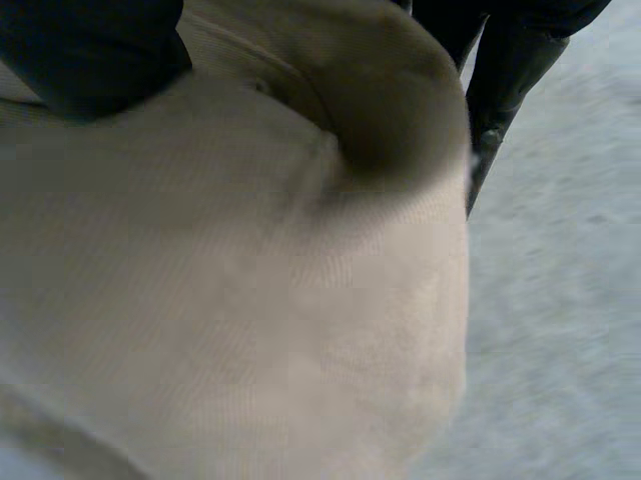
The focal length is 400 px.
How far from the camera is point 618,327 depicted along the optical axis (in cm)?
43.8

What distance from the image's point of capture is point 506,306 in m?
0.468

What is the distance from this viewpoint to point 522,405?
452 mm

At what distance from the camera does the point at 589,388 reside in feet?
1.436

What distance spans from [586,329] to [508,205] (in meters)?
0.165

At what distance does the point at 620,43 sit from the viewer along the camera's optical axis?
0.470 metres

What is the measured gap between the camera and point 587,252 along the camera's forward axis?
1.488 ft

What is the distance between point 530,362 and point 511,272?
4.16 inches

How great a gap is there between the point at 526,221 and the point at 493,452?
0.274 m

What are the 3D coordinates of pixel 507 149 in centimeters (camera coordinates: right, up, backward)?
(23.6, 10.8, -48.7)

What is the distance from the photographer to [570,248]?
1.504ft

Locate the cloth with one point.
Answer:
[251, 301]

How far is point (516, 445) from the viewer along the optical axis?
17.66 inches

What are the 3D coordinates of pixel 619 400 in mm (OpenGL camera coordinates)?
(332, -180, -429)

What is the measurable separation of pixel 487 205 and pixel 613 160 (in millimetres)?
149
